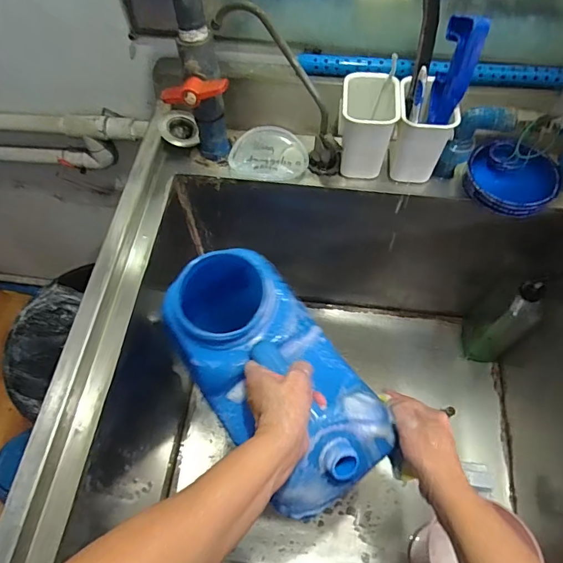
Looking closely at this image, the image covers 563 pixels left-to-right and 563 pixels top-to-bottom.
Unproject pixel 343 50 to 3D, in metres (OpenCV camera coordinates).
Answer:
(0.091, -0.341, 0.648)

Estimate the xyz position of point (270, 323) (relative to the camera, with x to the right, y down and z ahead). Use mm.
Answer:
(-14, 50, 523)

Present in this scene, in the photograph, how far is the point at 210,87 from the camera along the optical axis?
546 millimetres

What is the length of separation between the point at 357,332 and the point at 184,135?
1.663 ft

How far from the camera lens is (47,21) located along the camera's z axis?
72.1 centimetres

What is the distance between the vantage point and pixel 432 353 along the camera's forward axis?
36.88 inches

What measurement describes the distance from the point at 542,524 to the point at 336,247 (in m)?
0.631

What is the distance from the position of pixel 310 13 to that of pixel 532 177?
390 mm

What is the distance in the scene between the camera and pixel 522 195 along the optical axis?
2.043ft

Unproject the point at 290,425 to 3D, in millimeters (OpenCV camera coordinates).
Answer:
(8, 128, 390)

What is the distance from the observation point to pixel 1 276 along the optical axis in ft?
5.273

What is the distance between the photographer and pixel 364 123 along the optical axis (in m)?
0.551

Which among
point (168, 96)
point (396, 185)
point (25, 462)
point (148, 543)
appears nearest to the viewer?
point (148, 543)

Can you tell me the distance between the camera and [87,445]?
468 mm

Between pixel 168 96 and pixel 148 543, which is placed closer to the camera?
pixel 148 543

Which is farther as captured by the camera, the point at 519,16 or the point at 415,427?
the point at 519,16

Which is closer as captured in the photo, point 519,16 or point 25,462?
point 25,462

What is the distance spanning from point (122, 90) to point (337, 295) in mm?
583

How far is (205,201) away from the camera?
27.91 inches

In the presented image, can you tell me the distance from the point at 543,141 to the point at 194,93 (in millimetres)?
448

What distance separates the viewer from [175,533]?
31.7 cm

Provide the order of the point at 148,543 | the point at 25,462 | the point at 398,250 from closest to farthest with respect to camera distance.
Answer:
the point at 148,543, the point at 25,462, the point at 398,250

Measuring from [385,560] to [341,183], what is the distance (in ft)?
2.105
